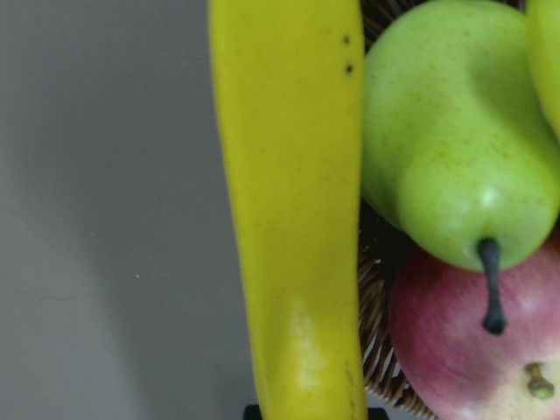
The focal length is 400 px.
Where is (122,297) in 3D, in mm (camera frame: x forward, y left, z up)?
(225, 88, -50)

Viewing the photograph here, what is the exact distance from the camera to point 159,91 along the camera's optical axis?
0.589 ft

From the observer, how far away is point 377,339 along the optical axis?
0.194 meters

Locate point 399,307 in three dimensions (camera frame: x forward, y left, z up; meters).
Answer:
(0.152, -0.045, -0.037)

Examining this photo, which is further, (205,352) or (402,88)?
(205,352)

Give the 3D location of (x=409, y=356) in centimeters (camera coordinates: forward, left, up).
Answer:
(14.5, -4.7, -5.3)

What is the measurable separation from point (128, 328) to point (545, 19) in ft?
0.772

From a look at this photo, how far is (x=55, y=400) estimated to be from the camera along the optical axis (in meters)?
0.260

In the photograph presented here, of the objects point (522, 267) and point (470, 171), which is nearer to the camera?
point (470, 171)

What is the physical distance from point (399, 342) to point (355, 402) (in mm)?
37

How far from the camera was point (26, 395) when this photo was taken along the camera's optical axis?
261 mm

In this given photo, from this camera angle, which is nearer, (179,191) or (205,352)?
(179,191)

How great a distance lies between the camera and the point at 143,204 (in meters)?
0.202

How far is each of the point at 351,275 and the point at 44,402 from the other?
0.252 meters

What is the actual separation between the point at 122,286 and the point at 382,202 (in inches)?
6.31

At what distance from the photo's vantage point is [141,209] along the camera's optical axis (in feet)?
0.666

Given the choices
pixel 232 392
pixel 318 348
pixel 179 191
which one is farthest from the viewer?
pixel 232 392

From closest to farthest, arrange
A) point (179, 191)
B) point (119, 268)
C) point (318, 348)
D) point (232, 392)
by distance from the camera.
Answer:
point (318, 348)
point (179, 191)
point (119, 268)
point (232, 392)

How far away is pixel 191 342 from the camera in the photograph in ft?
0.769

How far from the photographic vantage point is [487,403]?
5.30 inches

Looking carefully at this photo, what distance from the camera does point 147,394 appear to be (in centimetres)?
25.3

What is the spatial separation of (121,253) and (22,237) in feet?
0.176

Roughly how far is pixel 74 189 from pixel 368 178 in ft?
0.494
